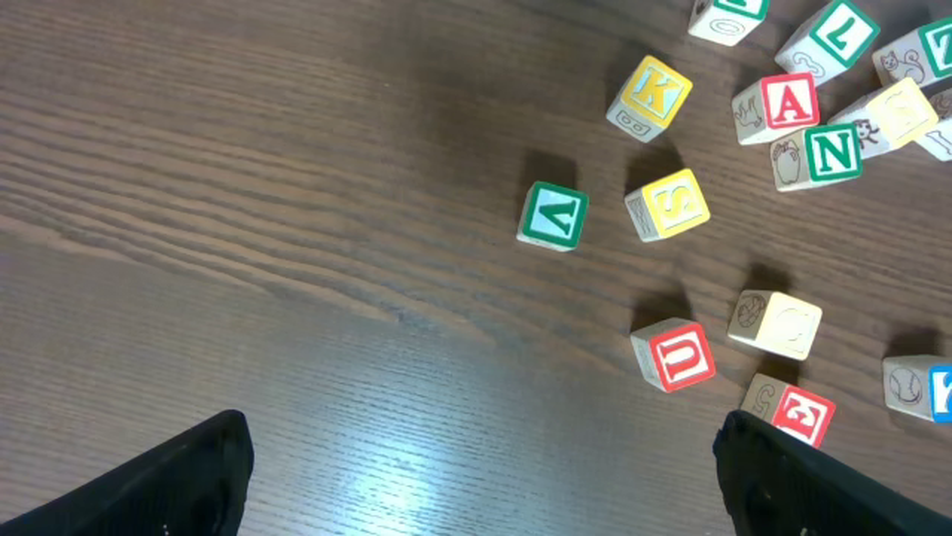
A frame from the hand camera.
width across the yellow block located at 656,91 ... 0.030 m.
